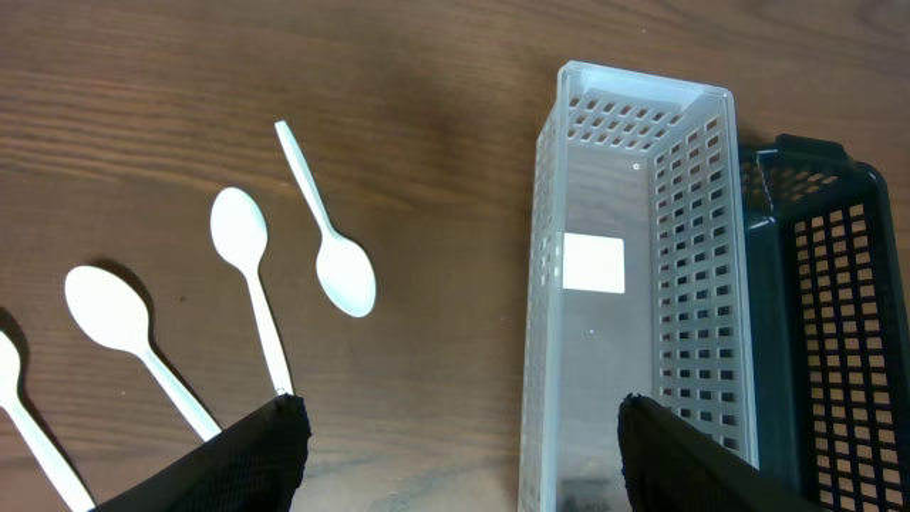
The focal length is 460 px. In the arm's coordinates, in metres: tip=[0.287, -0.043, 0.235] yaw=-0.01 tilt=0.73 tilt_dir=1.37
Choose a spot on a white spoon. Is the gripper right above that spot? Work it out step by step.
White spoon: pixel (51, 461)
Where the gripper would land: (398, 388)
Offset right in the image ~ -0.214 m
Offset up in the image ~ -0.047 m
Image right, in the arm's axes = (cos(yaw), sin(yaw)) = (cos(-0.01), sin(-0.01)) = (1.000, -0.010)
Image up, in the arm's axes = (-sin(yaw), cos(yaw)) = (0.010, 1.000)
Move = offset right * image right + offset up * image up = -0.214 * (1.000, -0.010) + (-0.047) * (0.010, 1.000) = (-0.214, -0.045) m
Target = tip + move = (0.287, -0.043) + (-0.214, -0.045) = (0.073, -0.088) m
Length of the move = sqrt((-0.214)**2 + (-0.045)**2) = 0.219 m
Lined up (within 0.02 m)? 0.219 >= 0.02, so no
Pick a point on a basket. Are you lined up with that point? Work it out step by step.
Basket: pixel (829, 313)
Where the gripper would land: (398, 388)
Offset right in the image ~ 0.326 m
Offset up in the image ~ 0.058 m
Image right, in the arm's axes = (cos(yaw), sin(yaw)) = (cos(-0.01), sin(-0.01)) = (1.000, -0.010)
Image up, in the arm's axes = (-sin(yaw), cos(yaw)) = (0.010, 1.000)
Move = offset right * image right + offset up * image up = 0.326 * (1.000, -0.010) + 0.058 * (0.010, 1.000) = (0.327, 0.055) m
Target = tip + move = (0.287, -0.043) + (0.327, 0.055) = (0.614, 0.012) m
Length of the move = sqrt(0.327**2 + 0.055**2) = 0.332 m
Lined up (within 0.02 m)? 0.332 >= 0.02, so no
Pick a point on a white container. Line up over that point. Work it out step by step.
White container: pixel (640, 293)
Where the gripper would land: (398, 388)
Offset right in the image ~ 0.192 m
Offset up in the image ~ 0.076 m
Image right, in the arm's axes = (cos(yaw), sin(yaw)) = (cos(-0.01), sin(-0.01)) = (1.000, -0.010)
Image up, in the arm's axes = (-sin(yaw), cos(yaw)) = (0.010, 1.000)
Move = offset right * image right + offset up * image up = 0.192 * (1.000, -0.010) + 0.076 * (0.010, 1.000) = (0.193, 0.074) m
Target = tip + move = (0.287, -0.043) + (0.193, 0.074) = (0.480, 0.031) m
Length of the move = sqrt(0.193**2 + 0.074**2) = 0.207 m
Lined up before moving (within 0.02 m)? 0.207 >= 0.02, so no
